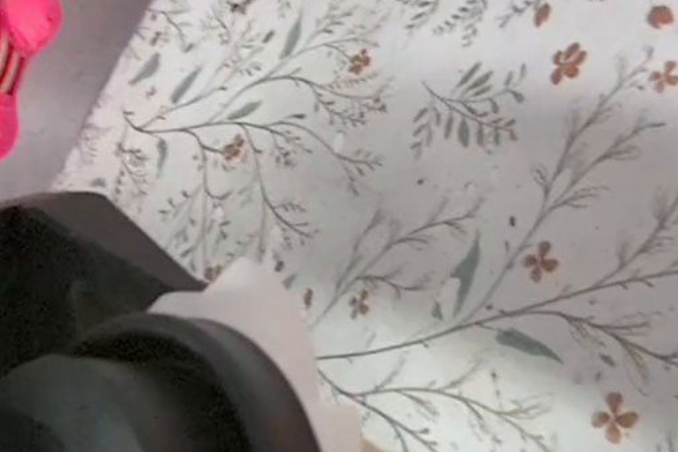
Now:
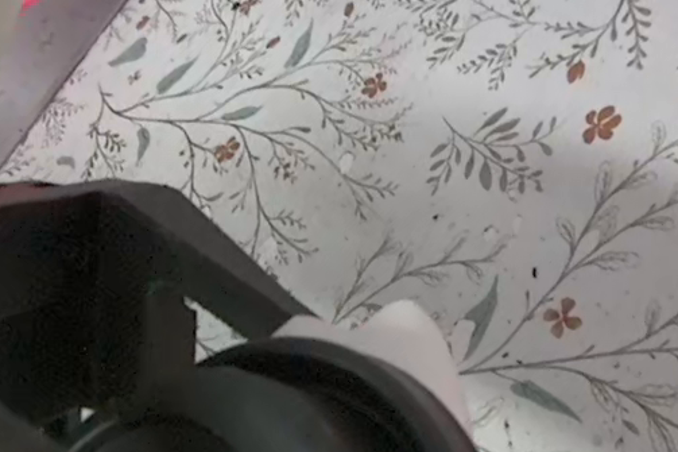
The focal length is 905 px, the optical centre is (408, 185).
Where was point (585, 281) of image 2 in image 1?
[560, 222]
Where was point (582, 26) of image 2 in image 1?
out of view
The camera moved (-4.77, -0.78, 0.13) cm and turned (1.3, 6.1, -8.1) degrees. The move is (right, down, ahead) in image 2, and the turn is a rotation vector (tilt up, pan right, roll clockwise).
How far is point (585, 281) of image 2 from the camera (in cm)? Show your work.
Same point in image 1: (560, 222)
Lens distortion: small
With the camera's turn undone = (560, 222) rotated by (-1.3, -6.1, 8.1) degrees = (455, 256)
Shift in x = 455 - 585 = -130 px
Pixels from centre = 455 - 408 = 47 px
Depth = (focal length * move right - pixels from centre * move ahead) / shift = (905 * (-4.77) - 47 * 0.13) / (-130) = (-4316.85 - 6.11) / (-130) = -4322.96 / (-130) = 33.3 cm
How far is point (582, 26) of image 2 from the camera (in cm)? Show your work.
Same point in image 1: out of view, so can't triangulate
Depth: about 39.7 cm
